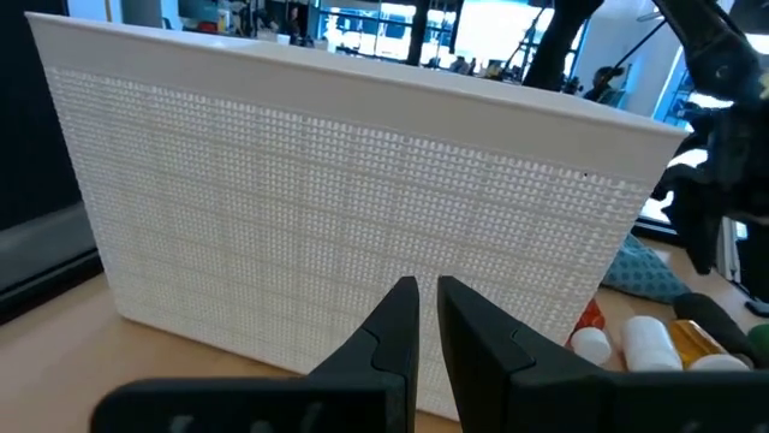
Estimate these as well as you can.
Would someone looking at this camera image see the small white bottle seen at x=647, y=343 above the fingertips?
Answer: no
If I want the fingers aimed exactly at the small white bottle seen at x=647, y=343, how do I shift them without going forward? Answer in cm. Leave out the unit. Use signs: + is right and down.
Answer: (22.0, 16.5)
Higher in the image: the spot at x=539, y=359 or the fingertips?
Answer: the fingertips
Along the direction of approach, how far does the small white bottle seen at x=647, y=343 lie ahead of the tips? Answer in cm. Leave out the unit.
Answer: 18.9
